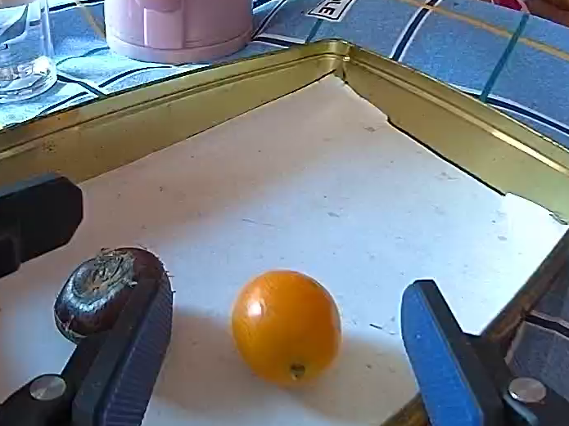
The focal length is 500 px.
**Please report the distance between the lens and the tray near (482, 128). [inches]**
10.3

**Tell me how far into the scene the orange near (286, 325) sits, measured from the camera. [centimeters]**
15.0

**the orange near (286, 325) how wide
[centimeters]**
3.6

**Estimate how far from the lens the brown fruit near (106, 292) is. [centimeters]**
15.7

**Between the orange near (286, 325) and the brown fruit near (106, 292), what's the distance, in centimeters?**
6.1

